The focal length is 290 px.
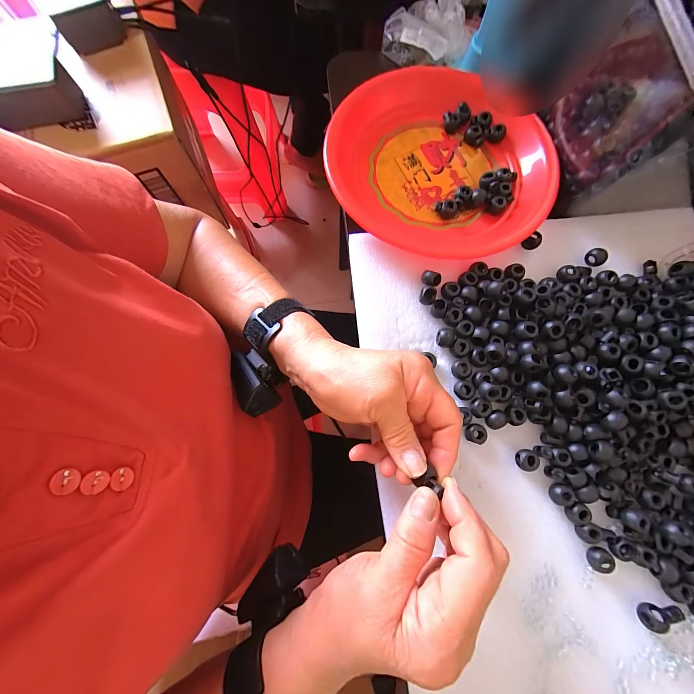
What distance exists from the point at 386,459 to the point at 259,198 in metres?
0.991

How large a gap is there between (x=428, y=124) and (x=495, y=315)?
233 mm

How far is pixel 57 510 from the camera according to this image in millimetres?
147

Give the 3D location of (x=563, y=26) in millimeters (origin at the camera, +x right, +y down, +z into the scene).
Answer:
(230, -341, 313)

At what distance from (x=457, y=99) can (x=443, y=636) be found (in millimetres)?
455

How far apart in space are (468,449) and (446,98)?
0.371 metres

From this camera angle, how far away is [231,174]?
0.889m

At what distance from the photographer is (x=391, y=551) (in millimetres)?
171

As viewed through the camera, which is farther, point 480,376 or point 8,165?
point 480,376

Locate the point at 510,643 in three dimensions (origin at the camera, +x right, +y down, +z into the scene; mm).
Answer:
(127, 230, 228)

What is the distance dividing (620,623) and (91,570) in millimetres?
367

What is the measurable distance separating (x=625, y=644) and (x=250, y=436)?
0.341 metres

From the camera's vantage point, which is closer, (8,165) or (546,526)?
(8,165)

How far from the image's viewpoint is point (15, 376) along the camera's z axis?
141 millimetres

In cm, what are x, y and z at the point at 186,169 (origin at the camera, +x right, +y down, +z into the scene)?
(-25.1, -27.7, 46.2)

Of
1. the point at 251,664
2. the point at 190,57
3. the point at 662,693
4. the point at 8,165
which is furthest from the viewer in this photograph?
the point at 190,57

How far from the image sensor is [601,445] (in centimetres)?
24.1

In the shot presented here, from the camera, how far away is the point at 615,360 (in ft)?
0.842

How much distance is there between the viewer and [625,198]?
0.944 ft

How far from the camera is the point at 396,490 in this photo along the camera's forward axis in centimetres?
25.1

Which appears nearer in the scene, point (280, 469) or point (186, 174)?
point (280, 469)

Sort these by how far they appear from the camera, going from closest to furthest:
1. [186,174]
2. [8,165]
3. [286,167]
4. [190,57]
1. [8,165]
2. [186,174]
3. [190,57]
4. [286,167]

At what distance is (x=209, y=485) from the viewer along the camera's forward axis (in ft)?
0.684
